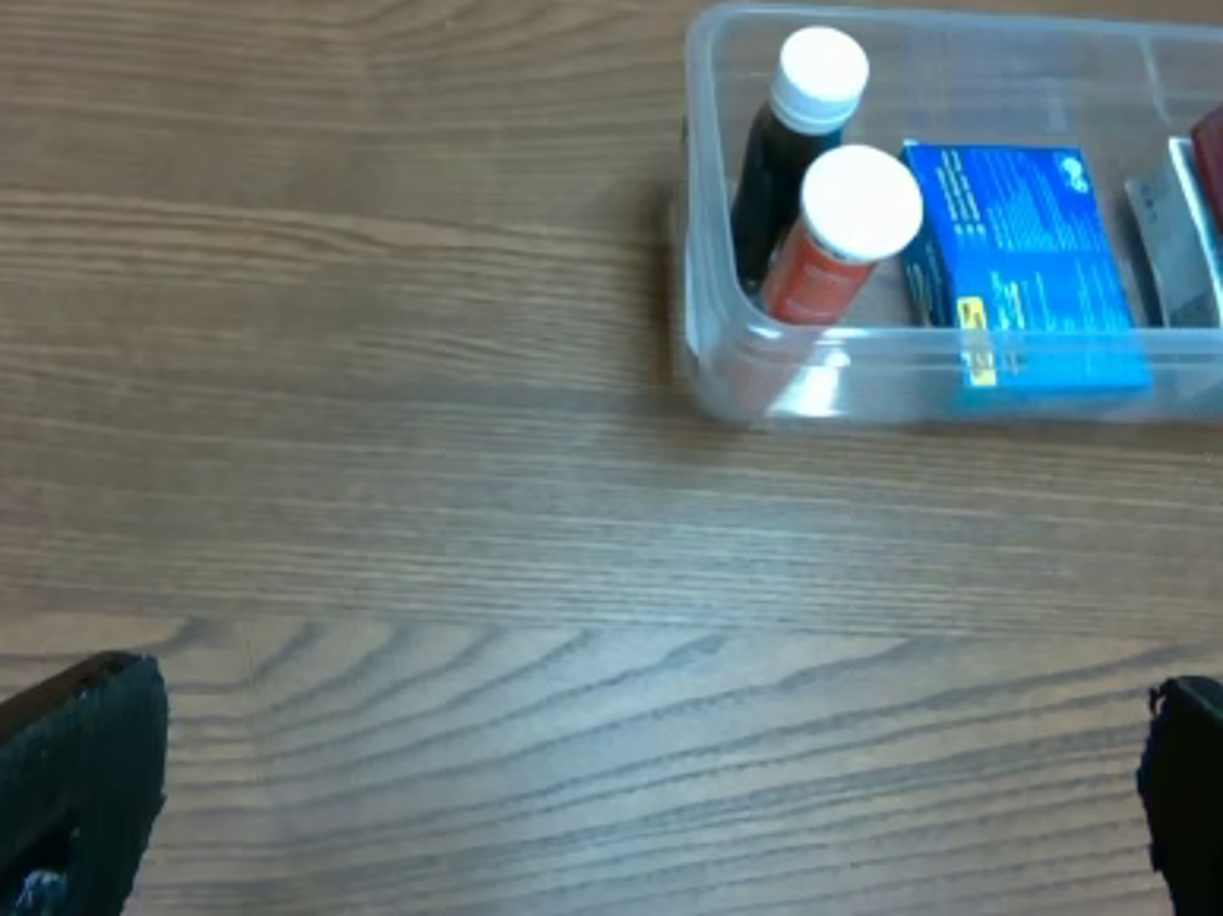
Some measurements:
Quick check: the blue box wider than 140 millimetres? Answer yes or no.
No
